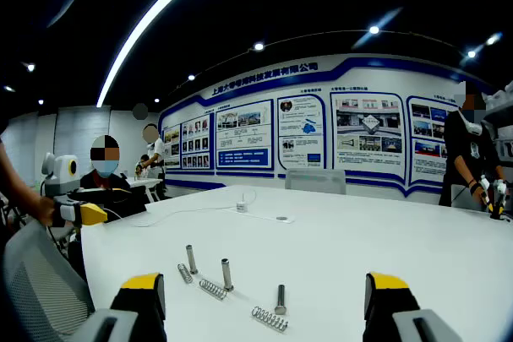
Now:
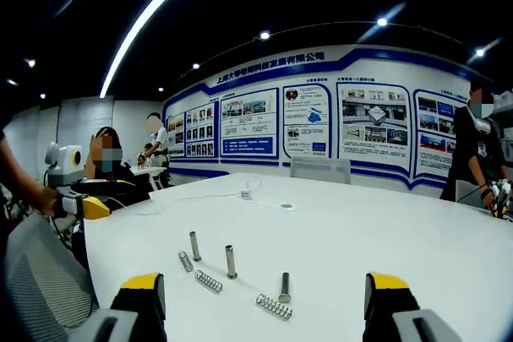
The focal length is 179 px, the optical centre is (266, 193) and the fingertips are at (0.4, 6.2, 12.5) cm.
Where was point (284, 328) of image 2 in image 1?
[280, 339]
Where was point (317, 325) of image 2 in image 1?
[312, 336]
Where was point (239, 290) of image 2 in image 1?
[236, 302]
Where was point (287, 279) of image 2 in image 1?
[282, 291]
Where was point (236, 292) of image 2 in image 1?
[232, 304]
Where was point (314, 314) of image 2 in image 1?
[310, 325]
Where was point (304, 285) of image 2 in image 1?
[300, 296]
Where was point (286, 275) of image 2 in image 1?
[281, 287]
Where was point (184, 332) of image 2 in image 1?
out of view
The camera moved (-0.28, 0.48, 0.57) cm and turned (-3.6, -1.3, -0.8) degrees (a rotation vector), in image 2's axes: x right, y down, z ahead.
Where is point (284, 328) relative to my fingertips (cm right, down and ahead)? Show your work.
In image 1: (280, 339)
Lens distortion: too large to triangulate
Depth ≈ 16.7 cm
Right of the camera ≈ 2.2 cm
Down from the camera ≈ 16.2 cm
Offset = (right, down, depth) − fingertips = (2.2, 16.2, 16.7) − (0.4, 6.2, 12.5) = (1.8, 10.0, 4.2) cm
Between the fingers? no
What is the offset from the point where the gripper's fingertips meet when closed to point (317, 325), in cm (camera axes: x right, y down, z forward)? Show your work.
In image 1: (312, 336)
Lens distortion: too large to triangulate
Depth ≈ 16.7 cm
Right of the camera ≈ 6.2 cm
Down from the camera ≈ 16.1 cm
Offset = (right, down, depth) − fingertips = (6.2, 16.1, 16.7) − (0.4, 6.2, 12.5) = (5.8, 9.9, 4.2) cm
Between the fingers? no
